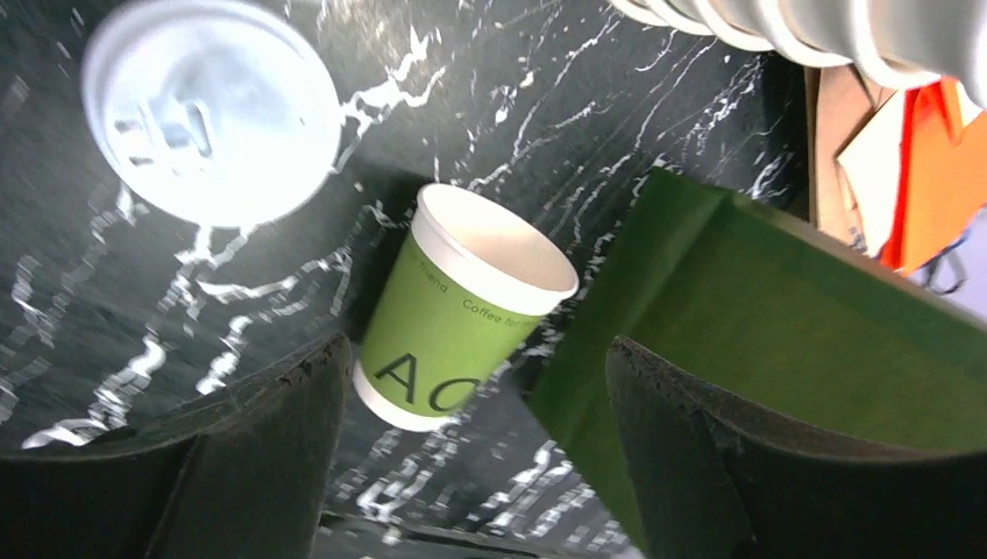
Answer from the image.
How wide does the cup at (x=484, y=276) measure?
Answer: roughly 7 centimetres
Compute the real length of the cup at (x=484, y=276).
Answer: roughly 12 centimetres
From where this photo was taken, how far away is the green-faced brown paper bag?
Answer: roughly 27 centimetres
